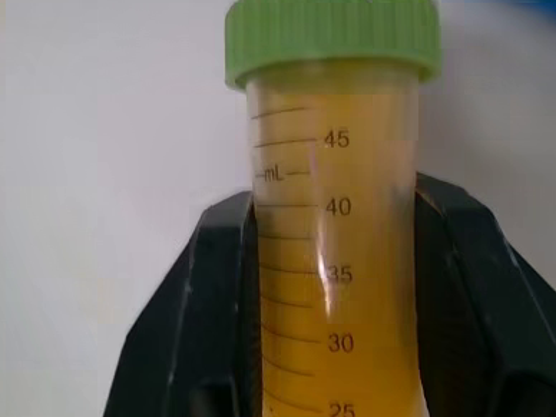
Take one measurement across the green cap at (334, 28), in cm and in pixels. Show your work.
Physical size ≈ 3.2 cm
Edges: (225, 34), (437, 24)
Size in pixels = √((437 − 225)² + (34 − 24)²) = 212 px
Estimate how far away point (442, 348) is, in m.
0.074
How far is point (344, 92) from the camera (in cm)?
8.0
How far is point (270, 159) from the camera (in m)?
0.086
